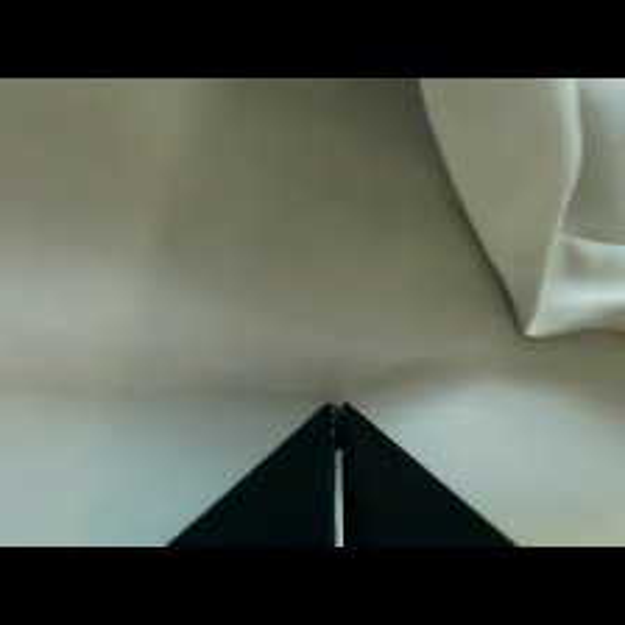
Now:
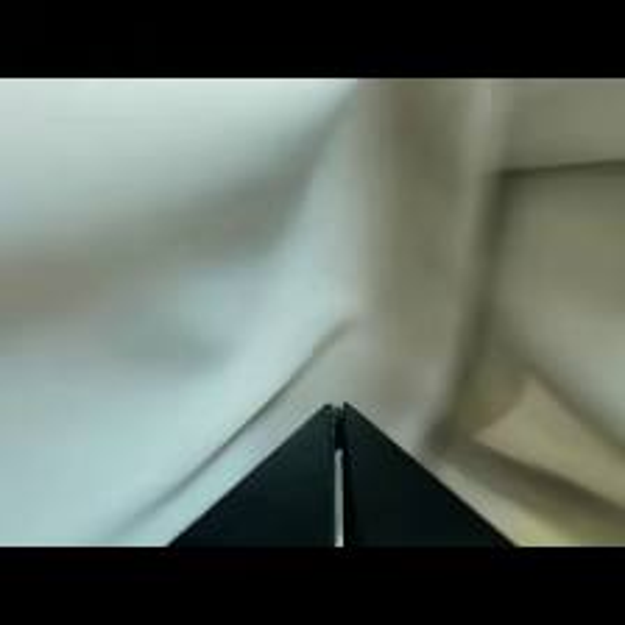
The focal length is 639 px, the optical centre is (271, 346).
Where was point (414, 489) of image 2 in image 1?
on the gripper
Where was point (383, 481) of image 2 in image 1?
on the gripper
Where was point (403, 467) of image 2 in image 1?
on the gripper
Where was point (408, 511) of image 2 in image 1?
on the gripper
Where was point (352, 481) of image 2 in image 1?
on the gripper
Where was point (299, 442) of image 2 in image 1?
on the gripper
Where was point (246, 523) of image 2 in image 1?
on the gripper
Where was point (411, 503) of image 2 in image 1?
on the gripper
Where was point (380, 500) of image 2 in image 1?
on the gripper
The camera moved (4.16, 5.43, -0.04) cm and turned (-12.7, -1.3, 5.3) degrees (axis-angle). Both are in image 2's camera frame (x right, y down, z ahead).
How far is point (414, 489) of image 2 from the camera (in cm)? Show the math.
Match in image 1: it moves with the camera, so can't triangulate
Depth: about 11.7 cm
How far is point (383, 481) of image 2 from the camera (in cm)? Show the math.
Match in image 1: it moves with the camera, so can't triangulate
Depth: about 12.1 cm
